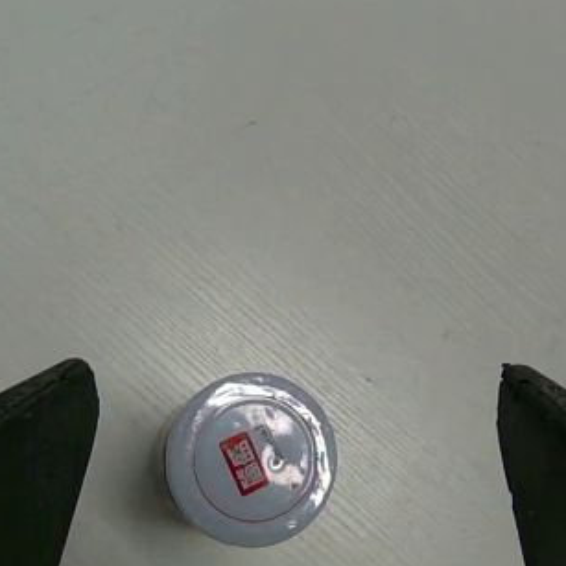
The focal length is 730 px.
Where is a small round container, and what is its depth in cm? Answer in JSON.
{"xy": [249, 445], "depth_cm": 25.5}
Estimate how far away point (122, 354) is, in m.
0.34
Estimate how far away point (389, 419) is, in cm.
37.1
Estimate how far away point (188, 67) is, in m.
0.39
